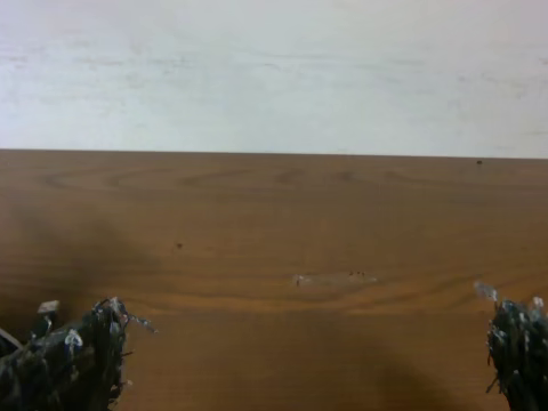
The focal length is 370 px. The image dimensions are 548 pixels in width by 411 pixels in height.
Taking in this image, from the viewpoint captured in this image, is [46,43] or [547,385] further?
[46,43]

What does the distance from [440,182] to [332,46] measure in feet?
0.840

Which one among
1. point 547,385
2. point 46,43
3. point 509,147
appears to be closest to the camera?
point 547,385

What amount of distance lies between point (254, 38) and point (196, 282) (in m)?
0.361

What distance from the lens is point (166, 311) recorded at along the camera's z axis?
32.6 centimetres

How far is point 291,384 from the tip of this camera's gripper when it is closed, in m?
0.195

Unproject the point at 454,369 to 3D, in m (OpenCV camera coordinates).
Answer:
(0.138, 0.125, 0.273)

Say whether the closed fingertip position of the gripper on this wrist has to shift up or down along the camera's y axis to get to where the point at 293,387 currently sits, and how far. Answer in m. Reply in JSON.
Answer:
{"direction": "down", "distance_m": 0.095}

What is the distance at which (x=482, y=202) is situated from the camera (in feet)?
1.600

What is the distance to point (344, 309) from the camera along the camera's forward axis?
0.325 m

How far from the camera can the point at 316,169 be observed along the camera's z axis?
570 millimetres

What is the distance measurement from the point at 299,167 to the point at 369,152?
0.129 m

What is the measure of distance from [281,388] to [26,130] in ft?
1.916

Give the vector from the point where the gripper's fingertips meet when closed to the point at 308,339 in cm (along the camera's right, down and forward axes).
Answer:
(2.3, 7.4, 20.4)

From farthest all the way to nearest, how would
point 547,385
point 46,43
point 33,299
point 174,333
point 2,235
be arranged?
point 46,43 > point 2,235 > point 33,299 > point 174,333 > point 547,385

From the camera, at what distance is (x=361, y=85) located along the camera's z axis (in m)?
0.559

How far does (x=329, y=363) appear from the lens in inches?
11.02

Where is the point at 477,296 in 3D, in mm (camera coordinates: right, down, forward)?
(193, 86, 338)

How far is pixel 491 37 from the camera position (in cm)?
52.0

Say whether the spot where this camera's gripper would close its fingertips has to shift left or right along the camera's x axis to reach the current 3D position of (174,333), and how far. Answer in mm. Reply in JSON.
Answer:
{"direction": "left", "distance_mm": 86}

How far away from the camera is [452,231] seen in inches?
16.97

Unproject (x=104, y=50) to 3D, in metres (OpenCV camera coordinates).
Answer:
(-0.243, -0.223, 0.546)

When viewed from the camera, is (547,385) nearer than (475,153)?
Yes

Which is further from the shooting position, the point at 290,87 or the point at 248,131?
the point at 248,131

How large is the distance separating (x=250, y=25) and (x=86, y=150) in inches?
13.15

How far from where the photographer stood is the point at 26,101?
1.924 ft

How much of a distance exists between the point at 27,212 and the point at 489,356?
0.509 metres
